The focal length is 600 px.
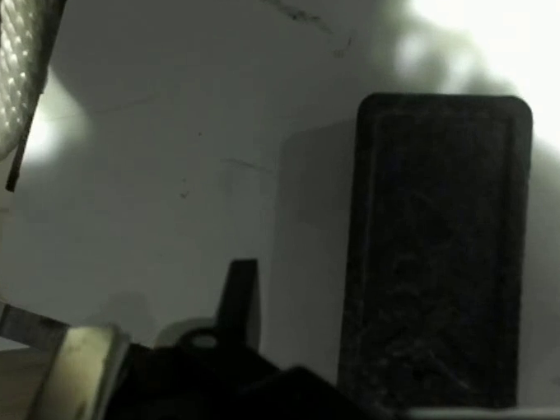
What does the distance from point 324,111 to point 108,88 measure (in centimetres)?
8.7

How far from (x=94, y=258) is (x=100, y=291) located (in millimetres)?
13

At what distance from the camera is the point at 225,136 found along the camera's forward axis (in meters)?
0.226

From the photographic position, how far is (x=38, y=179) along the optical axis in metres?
0.242

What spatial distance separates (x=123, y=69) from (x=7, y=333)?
126.8 cm

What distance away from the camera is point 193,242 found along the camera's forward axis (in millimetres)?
222

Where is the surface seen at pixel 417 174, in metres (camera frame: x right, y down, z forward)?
(0.043, -0.011, 0.184)

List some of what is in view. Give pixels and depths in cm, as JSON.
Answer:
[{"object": "duster", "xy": [443, 191], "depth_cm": 18.1}, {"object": "small white table", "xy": [161, 191], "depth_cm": 22.9}]

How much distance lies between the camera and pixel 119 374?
0.342 feet

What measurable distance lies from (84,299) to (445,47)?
160 millimetres

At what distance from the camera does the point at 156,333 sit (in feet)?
0.719

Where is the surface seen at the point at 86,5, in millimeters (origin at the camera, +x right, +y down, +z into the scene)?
(-78, -83, 251)

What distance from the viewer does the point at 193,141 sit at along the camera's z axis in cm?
22.9

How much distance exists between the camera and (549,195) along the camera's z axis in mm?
194

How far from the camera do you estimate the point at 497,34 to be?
20.6 cm
